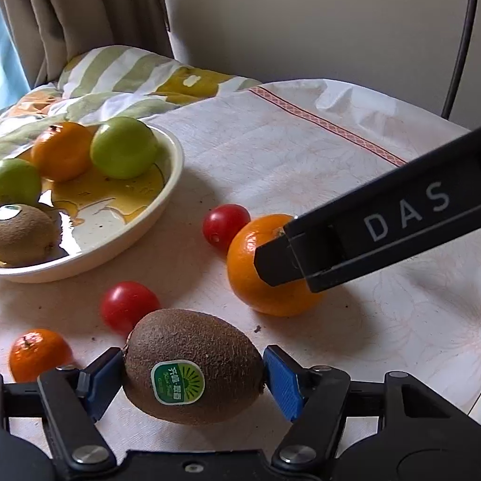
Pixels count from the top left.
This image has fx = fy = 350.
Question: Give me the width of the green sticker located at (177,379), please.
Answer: About 2.0 centimetres.

